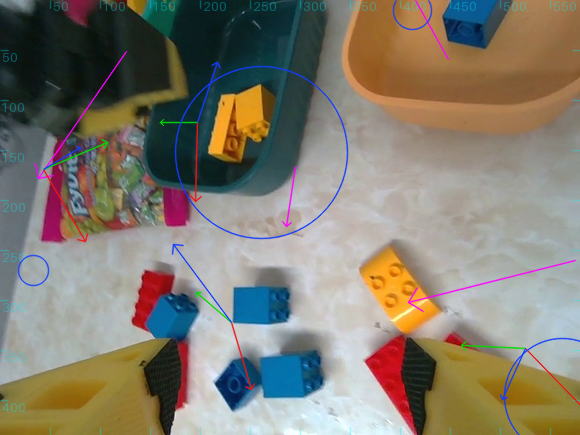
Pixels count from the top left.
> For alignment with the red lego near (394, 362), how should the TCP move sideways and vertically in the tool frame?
75 mm to the right / 129 mm down
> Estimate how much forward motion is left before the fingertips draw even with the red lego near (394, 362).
115 mm
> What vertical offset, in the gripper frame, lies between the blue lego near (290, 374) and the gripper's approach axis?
157 mm down
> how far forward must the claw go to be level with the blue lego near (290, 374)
130 mm
